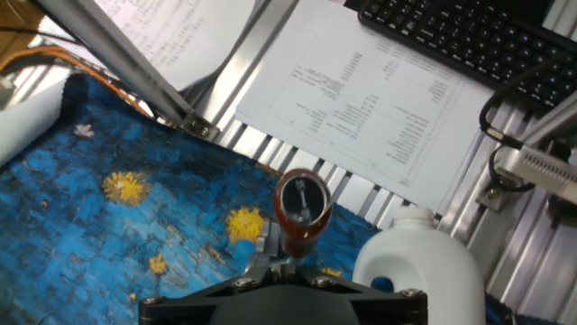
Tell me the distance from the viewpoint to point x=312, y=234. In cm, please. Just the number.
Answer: 27.3
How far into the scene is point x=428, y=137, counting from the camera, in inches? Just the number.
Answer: 20.8
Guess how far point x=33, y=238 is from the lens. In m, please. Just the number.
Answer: 0.547
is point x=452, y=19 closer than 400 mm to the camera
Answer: no
